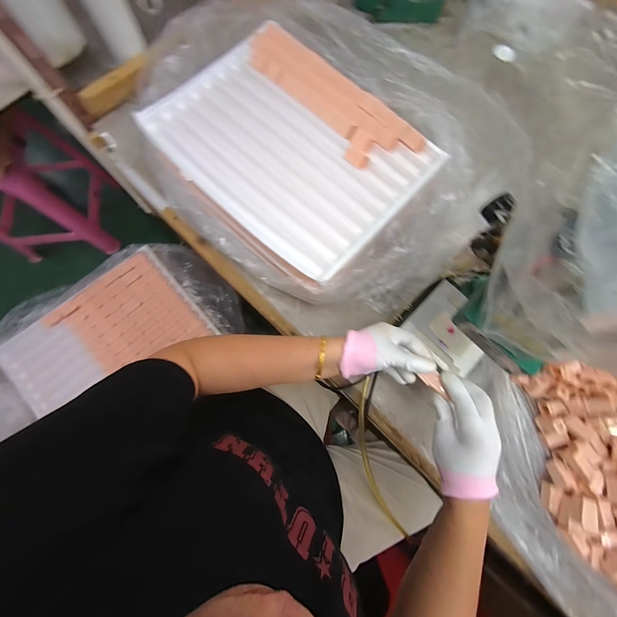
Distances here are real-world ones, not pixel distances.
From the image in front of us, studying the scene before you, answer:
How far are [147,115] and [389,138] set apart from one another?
385 mm

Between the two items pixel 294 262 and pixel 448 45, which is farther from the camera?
pixel 448 45

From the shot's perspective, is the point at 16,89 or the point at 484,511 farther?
the point at 16,89

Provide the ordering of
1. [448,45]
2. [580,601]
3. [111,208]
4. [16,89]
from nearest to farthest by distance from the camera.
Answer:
1. [580,601]
2. [16,89]
3. [448,45]
4. [111,208]

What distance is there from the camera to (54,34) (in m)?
0.447

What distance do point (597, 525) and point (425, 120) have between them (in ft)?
2.337

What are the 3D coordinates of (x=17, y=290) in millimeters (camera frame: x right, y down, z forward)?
(-1393, -90, 1314)

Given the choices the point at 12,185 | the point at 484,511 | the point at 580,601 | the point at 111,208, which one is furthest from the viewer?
the point at 111,208

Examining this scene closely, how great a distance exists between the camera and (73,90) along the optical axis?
0.495 meters

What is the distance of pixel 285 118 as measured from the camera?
0.427 m

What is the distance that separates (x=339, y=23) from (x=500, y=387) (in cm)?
73.5

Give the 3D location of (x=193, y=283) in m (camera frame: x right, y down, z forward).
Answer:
(-0.295, -0.067, 0.704)

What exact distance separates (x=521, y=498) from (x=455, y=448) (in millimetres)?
239

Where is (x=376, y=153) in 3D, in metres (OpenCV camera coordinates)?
(0.107, -0.243, 0.423)

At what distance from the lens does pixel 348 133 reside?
1.384 ft

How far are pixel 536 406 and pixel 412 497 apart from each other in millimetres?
275

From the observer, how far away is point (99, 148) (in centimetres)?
56.2

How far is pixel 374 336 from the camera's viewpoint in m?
0.356

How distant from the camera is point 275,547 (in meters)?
0.232

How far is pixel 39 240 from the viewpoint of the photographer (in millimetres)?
1145

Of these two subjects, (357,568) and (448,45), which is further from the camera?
(448,45)

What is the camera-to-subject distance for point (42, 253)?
4.125 ft

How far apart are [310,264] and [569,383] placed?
0.446m
